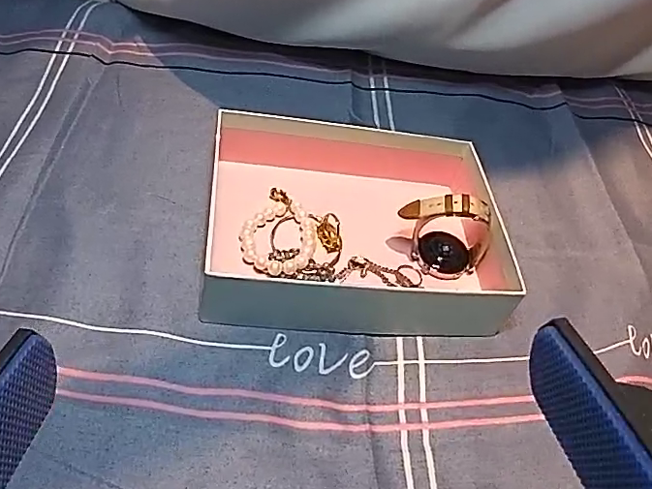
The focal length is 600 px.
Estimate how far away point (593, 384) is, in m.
0.088
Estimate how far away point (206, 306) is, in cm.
33.7
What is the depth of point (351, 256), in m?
0.414
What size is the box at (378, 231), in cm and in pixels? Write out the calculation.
True size ~ 21.2 cm
Opposite edges: (209, 215), (510, 245)
Size in pixels = sqrt((510 - 209)**2 + (245 - 215)**2) = 302 px
